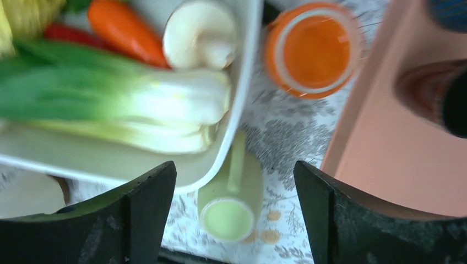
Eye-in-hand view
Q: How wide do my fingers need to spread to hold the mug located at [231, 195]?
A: 0.060 metres.
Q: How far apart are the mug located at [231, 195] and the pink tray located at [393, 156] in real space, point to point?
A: 0.220 metres.
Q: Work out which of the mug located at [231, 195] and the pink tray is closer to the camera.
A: The mug.
